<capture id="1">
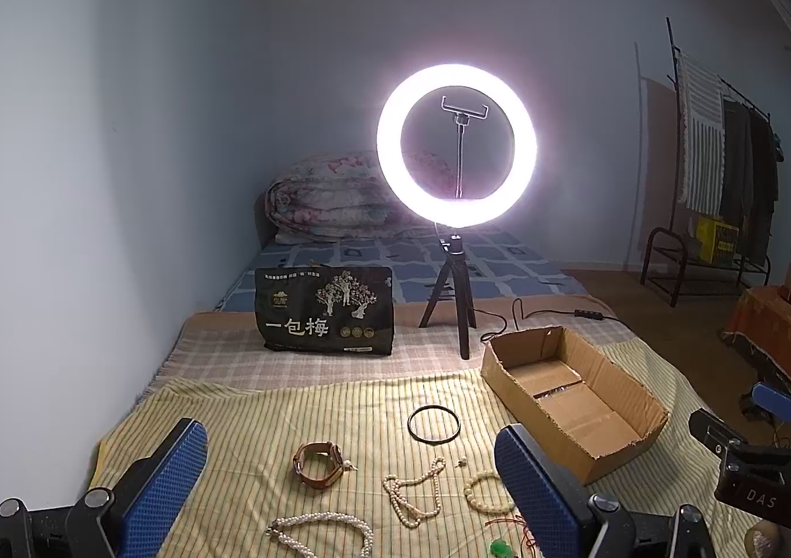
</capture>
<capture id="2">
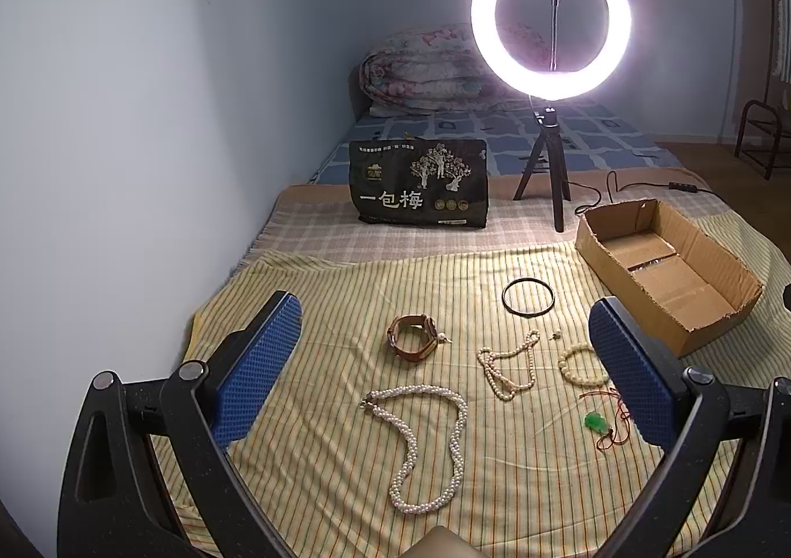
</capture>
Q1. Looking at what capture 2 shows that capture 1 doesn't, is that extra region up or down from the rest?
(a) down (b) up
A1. (a)

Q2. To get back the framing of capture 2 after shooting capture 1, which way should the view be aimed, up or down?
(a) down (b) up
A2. (a)

